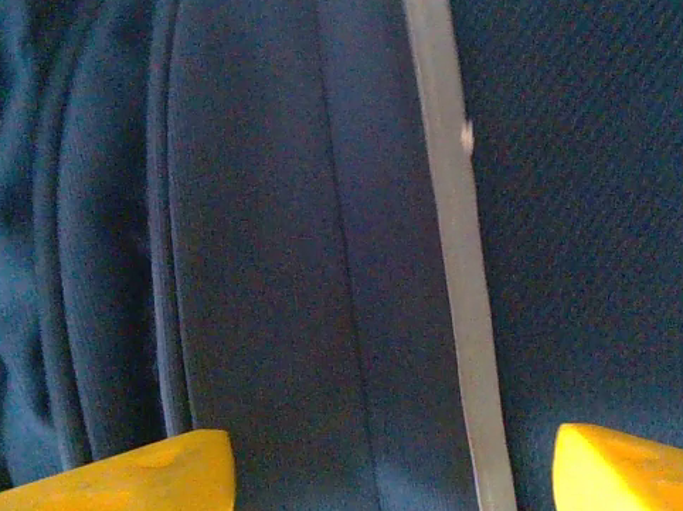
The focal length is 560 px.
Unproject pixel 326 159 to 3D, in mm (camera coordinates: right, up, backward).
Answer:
(-3, 19, -109)

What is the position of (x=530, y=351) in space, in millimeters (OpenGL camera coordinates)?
(35, -18, -102)

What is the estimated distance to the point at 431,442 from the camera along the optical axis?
102 millimetres

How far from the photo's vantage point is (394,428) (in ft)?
0.342

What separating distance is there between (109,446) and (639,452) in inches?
3.78

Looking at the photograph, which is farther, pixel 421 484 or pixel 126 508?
pixel 421 484

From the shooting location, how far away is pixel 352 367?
0.352 feet

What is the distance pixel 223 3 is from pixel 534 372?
3.66 inches

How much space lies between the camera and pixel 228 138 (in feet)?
0.359

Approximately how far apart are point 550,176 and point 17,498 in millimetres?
94

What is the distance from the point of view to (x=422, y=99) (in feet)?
0.334

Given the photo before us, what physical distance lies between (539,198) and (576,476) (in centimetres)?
4.7

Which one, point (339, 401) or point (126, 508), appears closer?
point (126, 508)

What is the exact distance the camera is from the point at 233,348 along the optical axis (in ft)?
0.346

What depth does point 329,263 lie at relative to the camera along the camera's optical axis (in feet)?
0.358

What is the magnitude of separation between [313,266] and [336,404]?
0.026m

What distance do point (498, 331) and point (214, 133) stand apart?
0.066m

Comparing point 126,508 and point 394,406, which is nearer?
point 126,508

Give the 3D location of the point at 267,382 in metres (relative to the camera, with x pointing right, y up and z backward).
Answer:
(-0.014, -0.024, -0.106)

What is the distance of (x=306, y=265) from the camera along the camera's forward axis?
10.9 centimetres

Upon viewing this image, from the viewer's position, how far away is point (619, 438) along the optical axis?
80 mm
